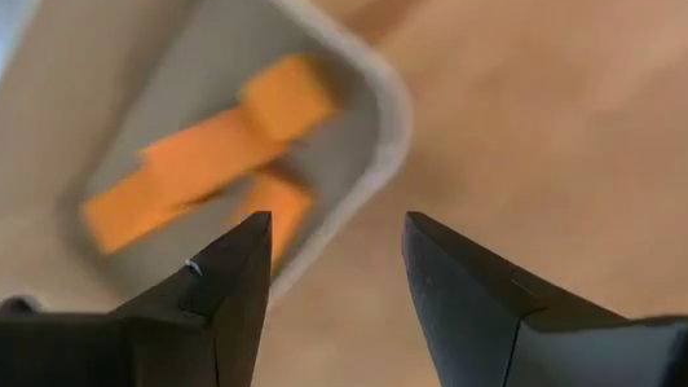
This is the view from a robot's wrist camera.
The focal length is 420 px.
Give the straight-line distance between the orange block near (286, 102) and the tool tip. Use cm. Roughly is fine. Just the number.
8
